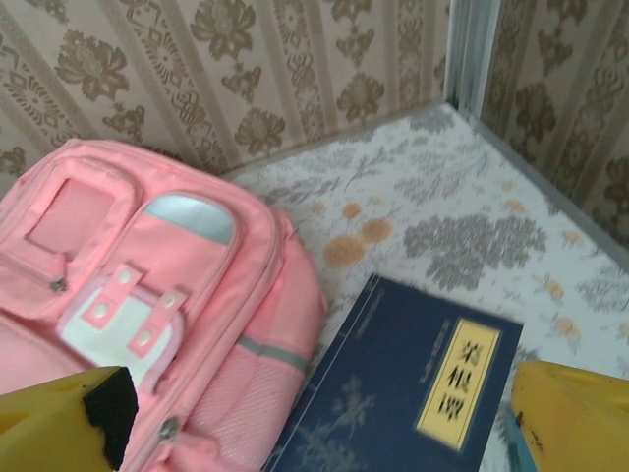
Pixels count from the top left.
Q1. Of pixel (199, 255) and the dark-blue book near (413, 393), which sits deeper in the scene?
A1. Pixel (199, 255), by depth.

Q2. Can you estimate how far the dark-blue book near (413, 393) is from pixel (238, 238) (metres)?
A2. The distance is about 0.186 m.

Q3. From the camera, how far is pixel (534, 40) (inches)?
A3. The depth is 15.7 in.

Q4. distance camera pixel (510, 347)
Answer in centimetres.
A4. About 28.4 cm.

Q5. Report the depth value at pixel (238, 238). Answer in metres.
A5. Roughly 0.330 m.

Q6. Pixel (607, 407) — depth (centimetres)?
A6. About 6.7 cm from the camera.

